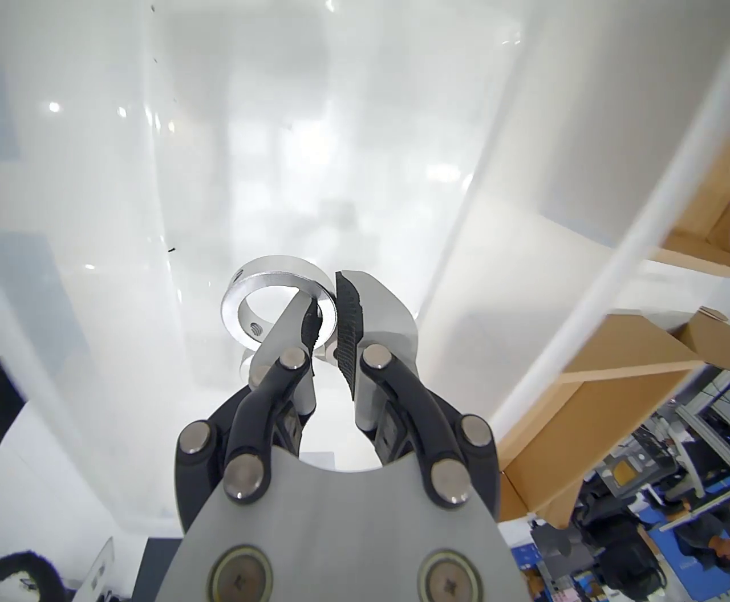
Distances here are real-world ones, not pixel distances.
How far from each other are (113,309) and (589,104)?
0.314 meters

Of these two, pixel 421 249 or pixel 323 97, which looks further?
pixel 421 249

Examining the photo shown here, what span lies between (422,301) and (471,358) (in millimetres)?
62

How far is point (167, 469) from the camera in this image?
0.178 metres

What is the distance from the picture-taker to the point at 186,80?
118 millimetres

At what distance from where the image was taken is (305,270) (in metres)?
0.118

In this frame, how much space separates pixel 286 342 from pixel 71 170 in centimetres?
14.4

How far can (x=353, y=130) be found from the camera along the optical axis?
137mm

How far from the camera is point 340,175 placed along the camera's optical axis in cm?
14.8

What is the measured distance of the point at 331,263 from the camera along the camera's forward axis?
0.580ft

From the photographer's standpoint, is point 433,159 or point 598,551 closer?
point 433,159

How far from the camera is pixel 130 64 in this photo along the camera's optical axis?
0.362ft

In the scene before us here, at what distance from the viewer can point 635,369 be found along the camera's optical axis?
7.13 inches

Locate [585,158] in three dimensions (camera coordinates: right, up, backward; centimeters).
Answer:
(13.7, 7.7, -14.4)

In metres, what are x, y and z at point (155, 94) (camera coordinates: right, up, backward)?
(-0.087, 0.090, -0.119)

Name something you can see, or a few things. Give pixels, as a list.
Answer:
- silver metal ring (267, 299)
- clear plastic tray (342, 142)

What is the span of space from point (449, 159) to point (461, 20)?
0.202ft

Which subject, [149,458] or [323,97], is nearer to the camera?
[323,97]
